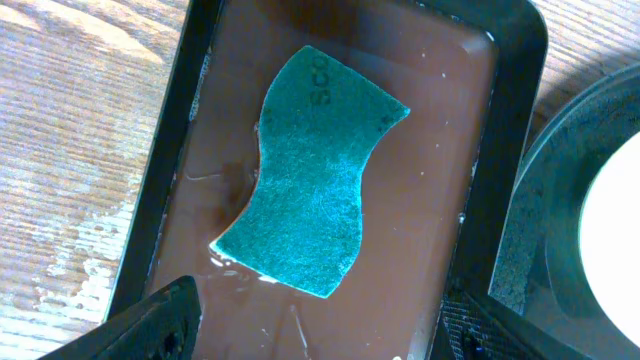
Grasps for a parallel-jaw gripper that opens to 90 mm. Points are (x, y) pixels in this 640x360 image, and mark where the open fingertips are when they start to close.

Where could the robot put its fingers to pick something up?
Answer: [[230, 144], [377, 198]]

